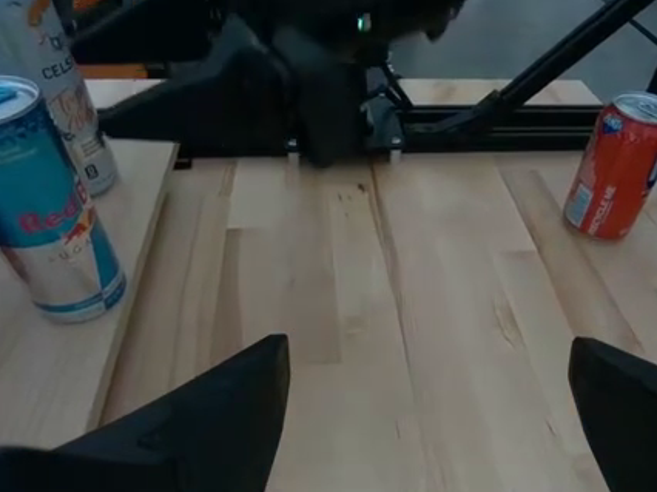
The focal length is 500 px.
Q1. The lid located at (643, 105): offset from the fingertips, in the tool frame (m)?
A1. 0.19 right, then 0.05 up, then 0.33 forward

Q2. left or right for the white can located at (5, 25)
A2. left

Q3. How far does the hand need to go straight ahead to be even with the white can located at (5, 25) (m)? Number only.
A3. 0.24

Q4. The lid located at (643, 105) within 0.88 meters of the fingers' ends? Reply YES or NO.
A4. YES

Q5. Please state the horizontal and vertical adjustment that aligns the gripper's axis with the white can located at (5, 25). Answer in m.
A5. 0.25 left, then 0.10 up

